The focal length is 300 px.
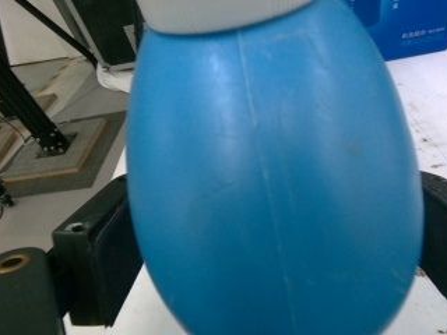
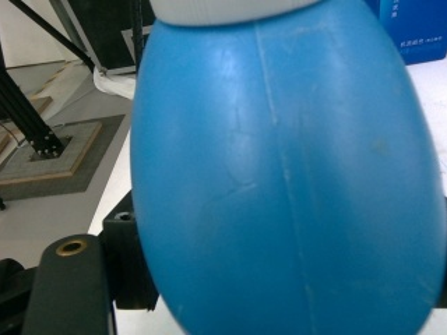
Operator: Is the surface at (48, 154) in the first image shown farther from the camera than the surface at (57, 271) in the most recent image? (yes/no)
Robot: Yes.
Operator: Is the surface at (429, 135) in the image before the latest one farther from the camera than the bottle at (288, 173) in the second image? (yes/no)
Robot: Yes.
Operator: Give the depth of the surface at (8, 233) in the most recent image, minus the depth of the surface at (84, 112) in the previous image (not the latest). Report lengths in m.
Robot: -0.62 m.
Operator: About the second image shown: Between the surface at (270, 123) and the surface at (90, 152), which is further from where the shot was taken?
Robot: The surface at (90, 152).
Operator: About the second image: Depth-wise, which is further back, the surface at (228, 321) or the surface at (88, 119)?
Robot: The surface at (88, 119).
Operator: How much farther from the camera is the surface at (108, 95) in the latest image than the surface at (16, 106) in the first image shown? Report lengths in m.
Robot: 0.60 m.
